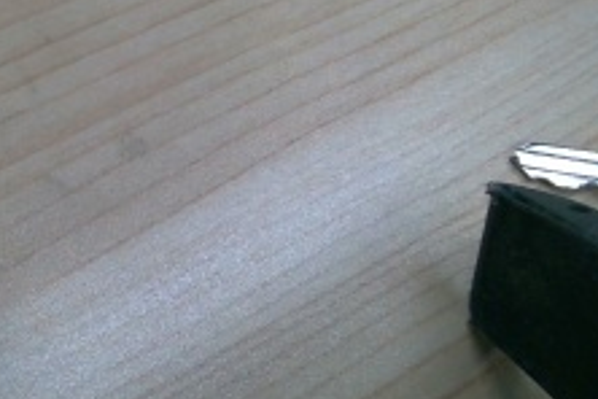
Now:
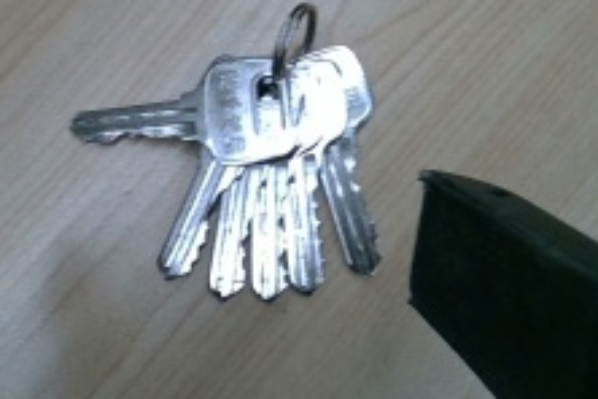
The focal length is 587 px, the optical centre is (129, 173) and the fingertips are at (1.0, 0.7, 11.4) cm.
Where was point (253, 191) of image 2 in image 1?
out of view
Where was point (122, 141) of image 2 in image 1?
[586, 191]
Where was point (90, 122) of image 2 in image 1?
[541, 158]
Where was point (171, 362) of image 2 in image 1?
out of view
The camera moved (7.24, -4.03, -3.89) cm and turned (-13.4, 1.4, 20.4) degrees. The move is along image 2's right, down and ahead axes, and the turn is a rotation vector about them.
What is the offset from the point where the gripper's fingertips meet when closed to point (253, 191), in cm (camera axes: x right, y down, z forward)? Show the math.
Same point in image 1: out of view, so can't triangulate
Depth by eye: about 13.2 cm
Right of the camera = (x - centre x) * depth / focal length = (253 - 129) * 13.2 / 587 = 2.8 cm
Down from the camera = (y - centre y) * depth / focal length = (191 - 173) * 13.2 / 587 = 0.4 cm
Offset = (right, down, depth) - fingertips = (2.8, 0.4, 13.2) - (1.0, 0.7, 11.4) = (1.8, -0.3, 1.8) cm
Is that point where the fingertips would close? no
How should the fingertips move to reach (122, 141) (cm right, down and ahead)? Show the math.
Same point in image 1: (586, 191)
Lens distortion: small
Corrected for the turn = (586, 191) rotated by (13.4, -1.4, -20.4) degrees = (539, -110)
Disparity in x = 539 - 122 = 417 px
Pixels from centre = 539 - 129 = 410 px
Depth = (focal length * move right - pixels from centre * move ahead) / disparity = (587 * 7.24 - 410 * (-3.89)) / 417 = (4249.88 - (-1594.9)) / 417 = 5844.78 / 417 = 14.0 cm
Right of the camera = (x - centre x) * depth / focal length = (122 - 129) * 14.0 / 587 = -0.2 cm
Down from the camera = (y - centre y) * depth / focal length = (141 - 173) * 14.0 / 587 = -0.8 cm
Offset = (right, down, depth) - fingertips = (-0.2, -0.8, 14.0) - (1.0, 0.7, 11.4) = (-1.2, -1.5, 2.6) cm
Is that point where the fingertips would close? no
